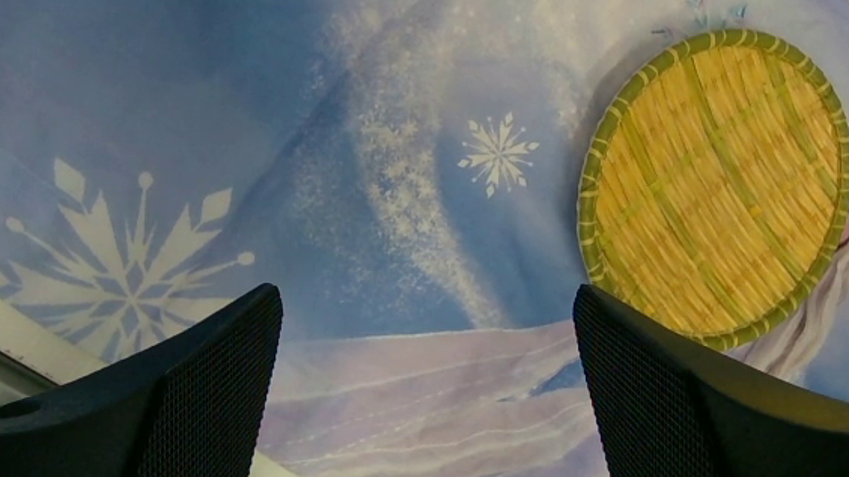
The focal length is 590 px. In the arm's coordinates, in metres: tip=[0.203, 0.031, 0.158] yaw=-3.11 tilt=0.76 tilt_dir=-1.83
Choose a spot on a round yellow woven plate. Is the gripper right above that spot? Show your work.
Round yellow woven plate: pixel (717, 187)
Spot straight below the gripper: (349, 222)
Gap right in the image ≈ 0.206 m
Gap up in the image ≈ 0.014 m
Image right, in the arm's axes = (cos(yaw), sin(yaw)) = (cos(-3.11), sin(-3.11)) = (-1.000, -0.032)
Image up, in the arm's axes = (-sin(yaw), cos(yaw)) = (0.032, -1.000)
Move = gap right * image right + gap up * image up = 0.206 * (-1.000, -0.032) + 0.014 * (0.032, -1.000) = (-0.206, -0.021) m
Target = tip + move = (0.203, 0.031) + (-0.206, -0.021) = (-0.003, 0.010) m
Length of the move = sqrt((-0.206)^2 + (-0.021)^2) = 0.207 m
Lined up (within 0.02 m)? 0.207 >= 0.02, so no
